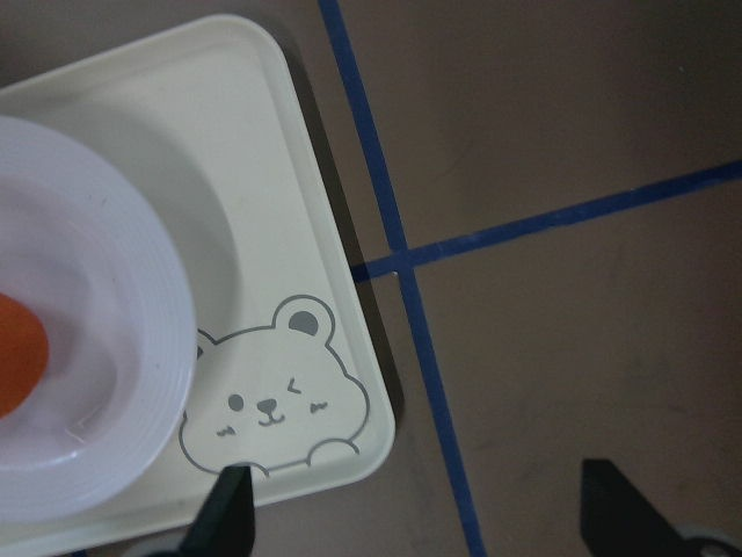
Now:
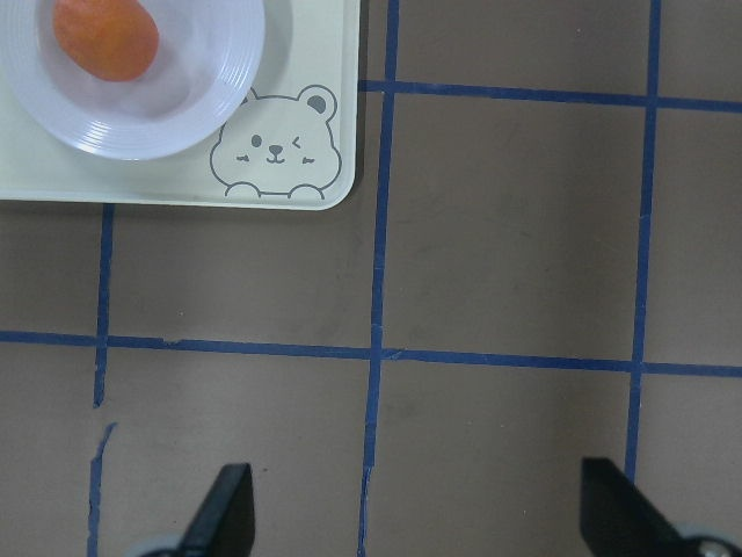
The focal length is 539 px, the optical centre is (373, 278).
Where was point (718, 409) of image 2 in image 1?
out of view
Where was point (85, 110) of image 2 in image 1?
out of view
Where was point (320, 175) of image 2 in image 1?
[343, 421]
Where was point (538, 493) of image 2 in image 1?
out of view
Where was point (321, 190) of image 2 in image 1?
[352, 442]
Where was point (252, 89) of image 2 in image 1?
[203, 334]
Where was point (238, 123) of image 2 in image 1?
[201, 387]
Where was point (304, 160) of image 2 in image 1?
[312, 408]
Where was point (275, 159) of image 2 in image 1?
[271, 419]
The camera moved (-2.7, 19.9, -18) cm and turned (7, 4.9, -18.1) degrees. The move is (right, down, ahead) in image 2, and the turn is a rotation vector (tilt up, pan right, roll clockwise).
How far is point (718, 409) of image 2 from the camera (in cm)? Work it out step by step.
Match in image 1: out of view, so can't triangulate
Depth ~ 49.3 cm
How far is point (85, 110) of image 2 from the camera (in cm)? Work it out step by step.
Match in image 1: out of view, so can't triangulate
Depth ~ 47.6 cm
